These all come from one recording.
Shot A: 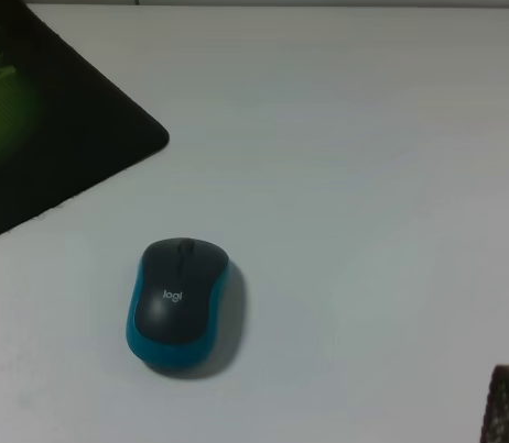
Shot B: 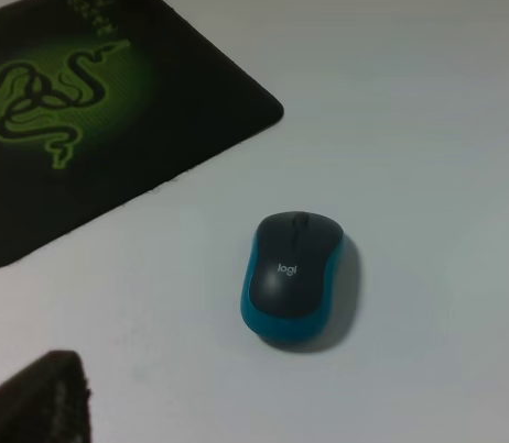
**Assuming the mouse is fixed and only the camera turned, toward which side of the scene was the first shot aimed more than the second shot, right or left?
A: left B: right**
B

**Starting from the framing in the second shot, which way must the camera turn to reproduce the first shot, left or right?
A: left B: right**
B

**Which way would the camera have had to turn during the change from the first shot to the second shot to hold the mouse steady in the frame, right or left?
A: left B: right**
B

